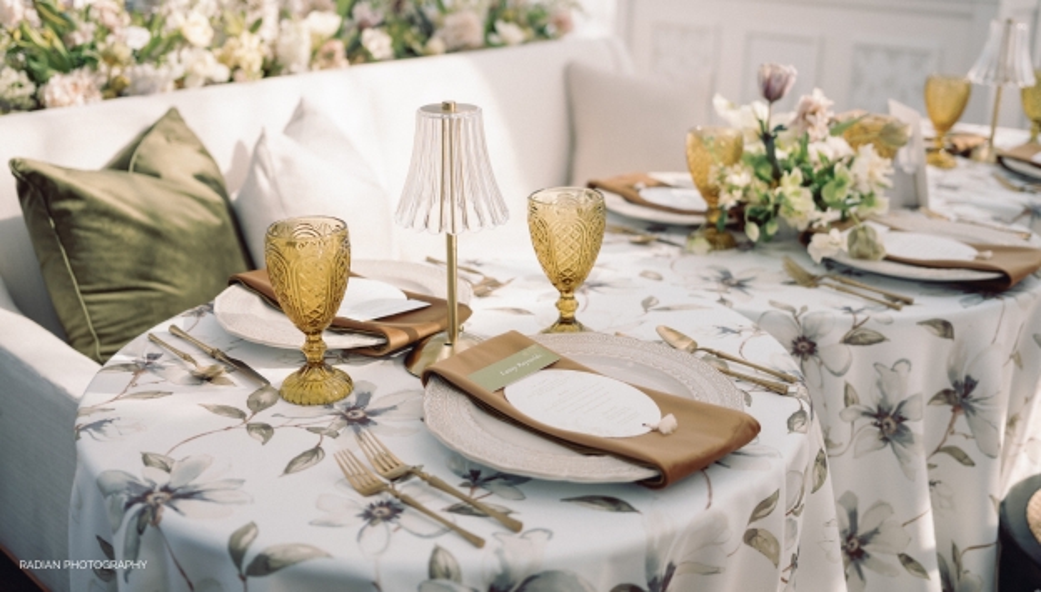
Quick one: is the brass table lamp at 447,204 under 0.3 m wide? yes
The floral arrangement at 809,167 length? 0.32 m
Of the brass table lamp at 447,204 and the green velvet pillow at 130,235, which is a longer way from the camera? the green velvet pillow
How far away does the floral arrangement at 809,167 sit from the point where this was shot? 1.93 m
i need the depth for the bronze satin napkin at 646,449 1.28 m
